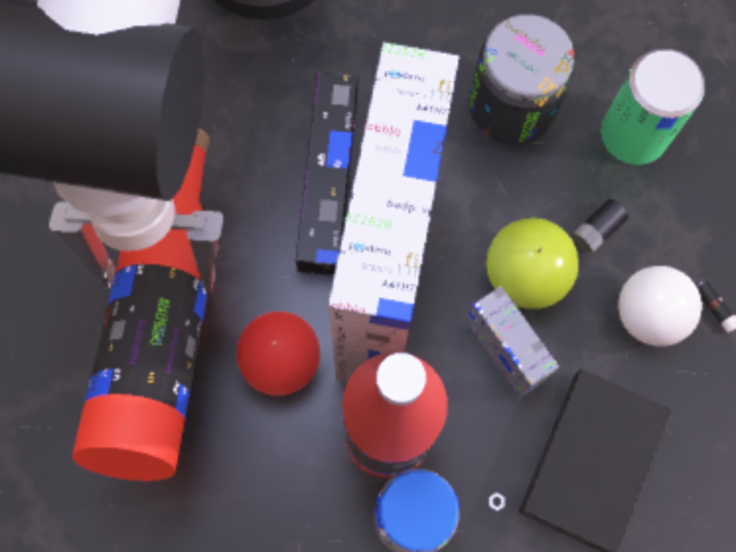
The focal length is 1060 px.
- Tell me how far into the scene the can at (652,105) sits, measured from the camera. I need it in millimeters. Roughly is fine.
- 907mm
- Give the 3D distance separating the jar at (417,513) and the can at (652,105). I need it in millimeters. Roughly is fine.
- 399mm
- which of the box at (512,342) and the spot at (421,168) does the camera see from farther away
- the box at (512,342)
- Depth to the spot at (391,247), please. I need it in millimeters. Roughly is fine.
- 699mm
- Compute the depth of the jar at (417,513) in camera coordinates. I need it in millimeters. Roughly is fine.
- 816mm
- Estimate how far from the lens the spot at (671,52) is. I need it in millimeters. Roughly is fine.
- 921mm
